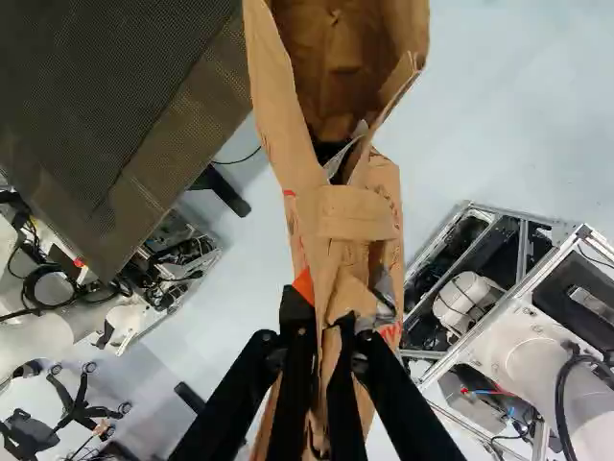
Measured from the camera, the spot at pixel 220,199 is 112.6 centimeters away.
Measured from the camera, the spot at pixel 265,269 is 118.3 centimeters away.
Measured from the camera, the spot at pixel 362,337 is 12.6 centimeters away.
Measured from the camera, the spot at pixel 481,146 is 91.4 centimeters away.
